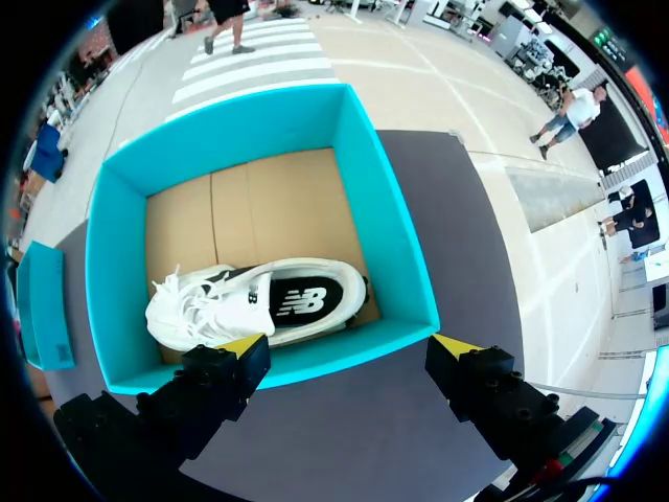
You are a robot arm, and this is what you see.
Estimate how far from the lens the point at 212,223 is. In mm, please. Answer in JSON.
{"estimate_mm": 282}

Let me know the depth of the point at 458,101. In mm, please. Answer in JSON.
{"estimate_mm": 1654}

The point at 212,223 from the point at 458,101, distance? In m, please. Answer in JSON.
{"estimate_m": 2.470}

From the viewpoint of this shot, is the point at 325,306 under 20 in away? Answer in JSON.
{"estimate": true}

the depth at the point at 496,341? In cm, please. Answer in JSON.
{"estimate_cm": 33.9}

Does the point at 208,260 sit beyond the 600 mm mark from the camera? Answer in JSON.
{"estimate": false}

